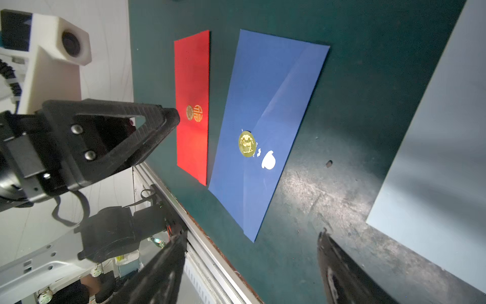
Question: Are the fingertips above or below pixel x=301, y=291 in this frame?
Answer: above

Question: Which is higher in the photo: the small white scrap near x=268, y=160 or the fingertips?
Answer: the small white scrap near x=268, y=160

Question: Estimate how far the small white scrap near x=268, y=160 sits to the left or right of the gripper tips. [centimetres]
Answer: 2.3 centimetres right

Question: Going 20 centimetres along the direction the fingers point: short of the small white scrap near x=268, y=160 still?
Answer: no

